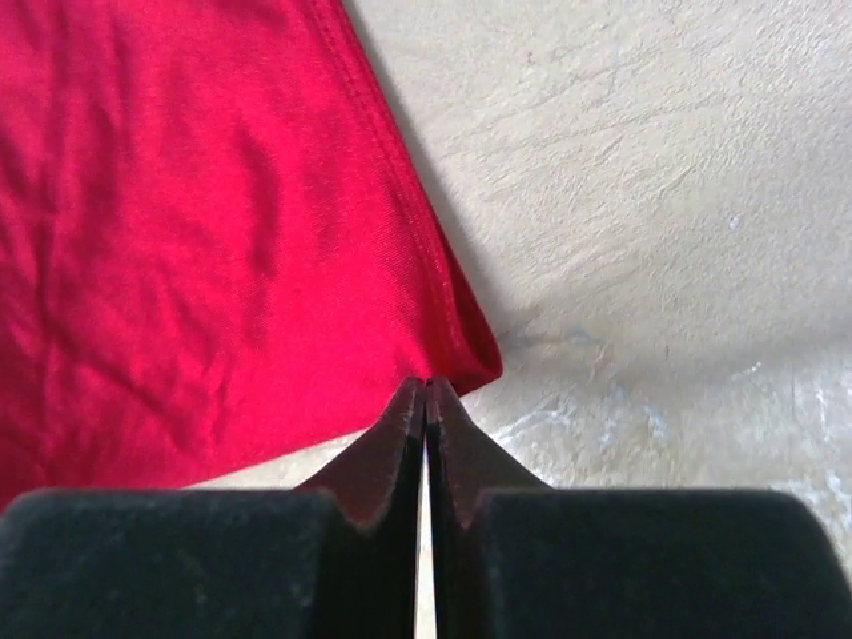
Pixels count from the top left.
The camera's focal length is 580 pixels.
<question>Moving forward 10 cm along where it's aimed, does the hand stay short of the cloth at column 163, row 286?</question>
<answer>no</answer>
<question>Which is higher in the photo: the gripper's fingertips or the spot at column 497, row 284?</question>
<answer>the spot at column 497, row 284</answer>
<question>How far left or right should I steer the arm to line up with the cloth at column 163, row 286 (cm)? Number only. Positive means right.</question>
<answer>-9.0</answer>
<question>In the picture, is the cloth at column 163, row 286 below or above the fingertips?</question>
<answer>above</answer>
